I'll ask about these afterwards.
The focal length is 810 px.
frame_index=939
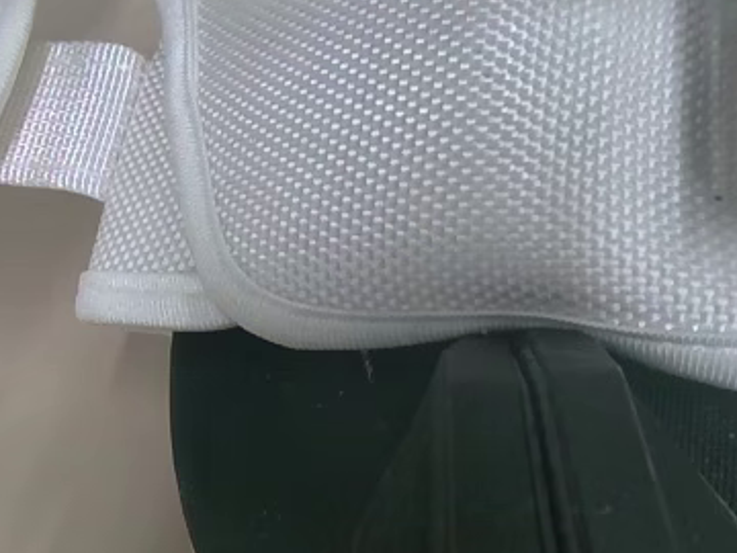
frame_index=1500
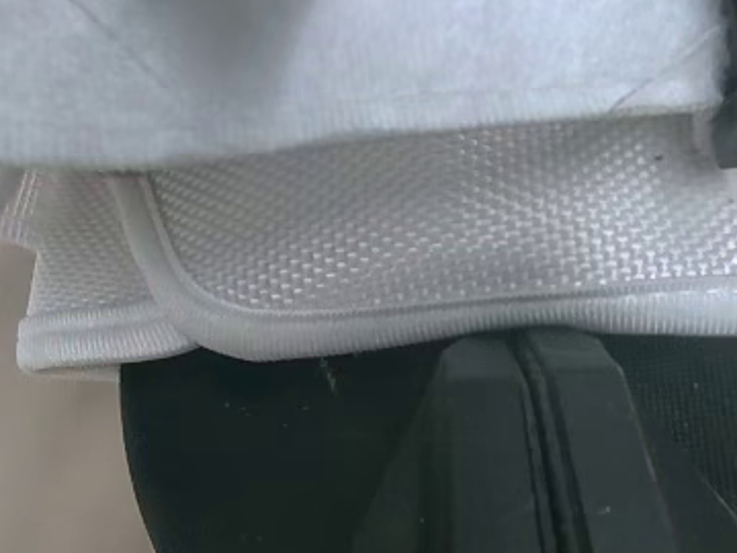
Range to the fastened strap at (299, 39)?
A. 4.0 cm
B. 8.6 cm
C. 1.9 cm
B
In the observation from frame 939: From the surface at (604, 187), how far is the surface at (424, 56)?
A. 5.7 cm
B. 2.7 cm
B
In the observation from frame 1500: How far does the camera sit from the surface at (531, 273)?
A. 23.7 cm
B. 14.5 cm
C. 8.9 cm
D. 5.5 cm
C
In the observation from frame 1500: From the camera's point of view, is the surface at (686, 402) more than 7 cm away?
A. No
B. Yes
B
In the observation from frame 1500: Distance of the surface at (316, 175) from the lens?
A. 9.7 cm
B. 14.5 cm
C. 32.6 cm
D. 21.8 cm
A
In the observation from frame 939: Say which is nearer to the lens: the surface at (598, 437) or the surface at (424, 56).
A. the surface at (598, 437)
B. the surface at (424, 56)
A
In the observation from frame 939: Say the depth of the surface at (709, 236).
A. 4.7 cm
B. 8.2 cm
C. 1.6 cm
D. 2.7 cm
B
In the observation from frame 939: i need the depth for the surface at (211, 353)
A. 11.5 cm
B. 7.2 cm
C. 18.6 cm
A
